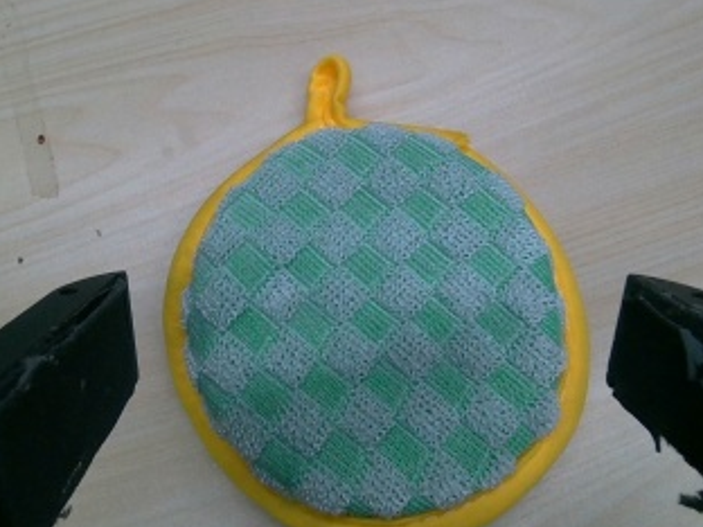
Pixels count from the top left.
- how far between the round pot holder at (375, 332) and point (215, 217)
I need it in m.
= 0.055
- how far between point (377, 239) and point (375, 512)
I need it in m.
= 0.069
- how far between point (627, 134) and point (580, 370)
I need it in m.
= 0.093
